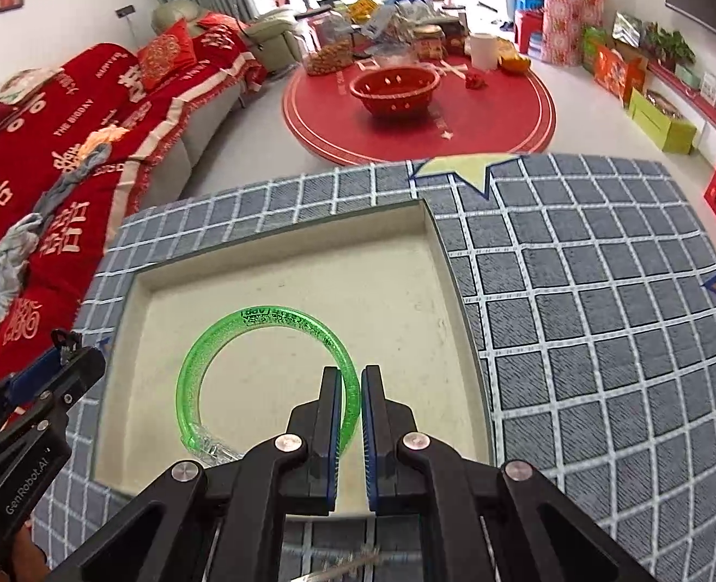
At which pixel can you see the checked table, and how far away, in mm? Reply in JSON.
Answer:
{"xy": [602, 330], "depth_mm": 196}

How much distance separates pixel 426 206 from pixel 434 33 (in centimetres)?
81.2

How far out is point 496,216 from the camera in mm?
272

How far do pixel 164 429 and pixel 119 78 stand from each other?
82.61 inches

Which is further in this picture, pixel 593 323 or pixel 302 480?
pixel 593 323

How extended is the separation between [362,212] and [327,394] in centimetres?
18.4

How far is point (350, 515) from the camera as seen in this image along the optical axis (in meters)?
0.147

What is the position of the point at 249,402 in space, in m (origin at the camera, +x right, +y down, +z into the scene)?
(-0.077, 0.079, 0.221)

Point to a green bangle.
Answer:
(270,379)

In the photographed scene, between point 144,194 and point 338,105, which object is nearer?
point 338,105

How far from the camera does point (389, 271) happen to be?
0.855 feet

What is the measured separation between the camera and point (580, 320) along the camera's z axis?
205mm

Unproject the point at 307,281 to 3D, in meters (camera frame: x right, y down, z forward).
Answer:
(-0.041, -0.008, 0.270)

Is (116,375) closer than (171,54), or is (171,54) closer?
(116,375)

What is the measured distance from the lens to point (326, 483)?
0.217ft

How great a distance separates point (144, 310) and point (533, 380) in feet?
1.140

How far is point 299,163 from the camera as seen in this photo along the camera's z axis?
4.390ft

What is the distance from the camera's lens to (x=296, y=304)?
0.260 m

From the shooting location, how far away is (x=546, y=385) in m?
0.188
